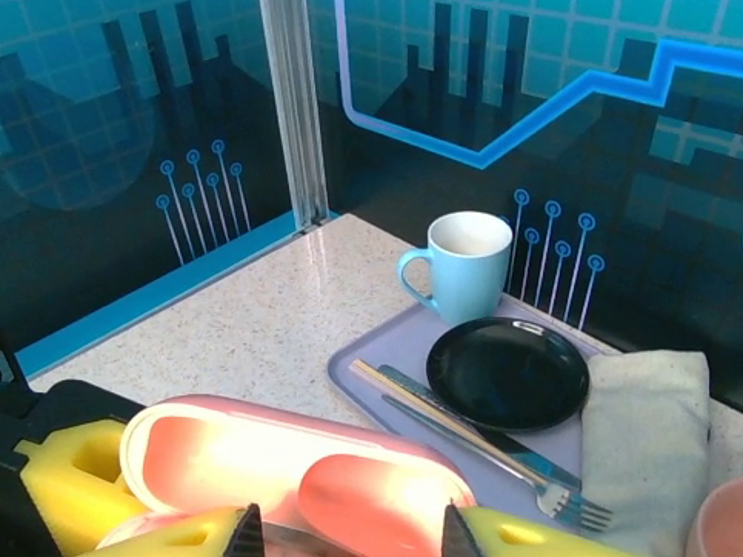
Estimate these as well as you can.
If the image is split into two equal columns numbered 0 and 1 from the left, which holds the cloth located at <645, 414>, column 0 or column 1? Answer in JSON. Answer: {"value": "column 1"}
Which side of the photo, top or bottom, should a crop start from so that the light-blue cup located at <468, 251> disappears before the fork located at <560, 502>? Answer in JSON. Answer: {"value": "top"}
